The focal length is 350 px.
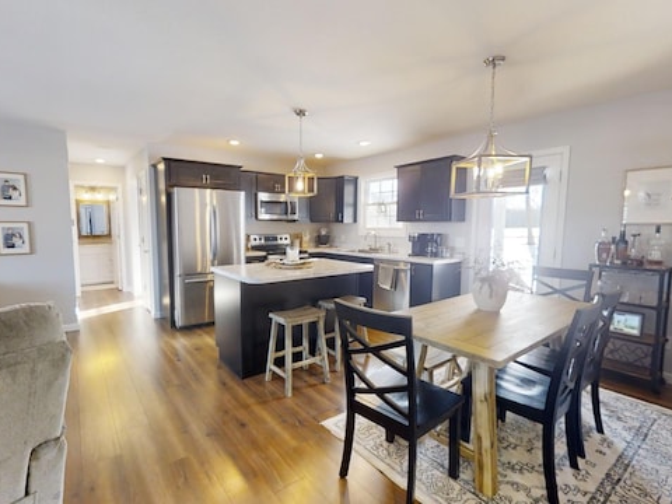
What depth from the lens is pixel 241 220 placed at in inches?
182

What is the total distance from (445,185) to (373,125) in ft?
4.07

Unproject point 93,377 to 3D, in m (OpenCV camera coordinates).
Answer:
(-2.15, 1.10, 2.89)

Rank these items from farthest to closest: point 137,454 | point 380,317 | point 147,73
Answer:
point 147,73 > point 137,454 > point 380,317

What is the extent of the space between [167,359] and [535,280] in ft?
11.9

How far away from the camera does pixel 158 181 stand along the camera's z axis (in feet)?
14.9

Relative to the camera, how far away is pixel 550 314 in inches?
93.8

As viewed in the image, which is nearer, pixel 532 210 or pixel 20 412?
pixel 20 412

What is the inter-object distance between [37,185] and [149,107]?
1.87m

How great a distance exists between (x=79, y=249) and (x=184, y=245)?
4.07 metres

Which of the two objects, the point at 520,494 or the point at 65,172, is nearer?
the point at 520,494

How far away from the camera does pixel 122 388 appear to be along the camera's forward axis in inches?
107

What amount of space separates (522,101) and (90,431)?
4.26 metres

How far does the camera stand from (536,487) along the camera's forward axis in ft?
6.21

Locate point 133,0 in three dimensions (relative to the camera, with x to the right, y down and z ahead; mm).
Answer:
(-981, -1211, 1604)

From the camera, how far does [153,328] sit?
429cm

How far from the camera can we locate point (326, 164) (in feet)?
21.0

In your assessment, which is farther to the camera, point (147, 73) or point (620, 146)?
point (620, 146)

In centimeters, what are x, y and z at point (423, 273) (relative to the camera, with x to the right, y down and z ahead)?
(102, 26, 433)

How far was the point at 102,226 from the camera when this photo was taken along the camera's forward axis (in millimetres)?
6907

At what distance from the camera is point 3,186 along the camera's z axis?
3482mm

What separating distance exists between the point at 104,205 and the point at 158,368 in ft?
17.7

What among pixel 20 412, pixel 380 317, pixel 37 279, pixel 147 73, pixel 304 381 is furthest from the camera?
pixel 37 279
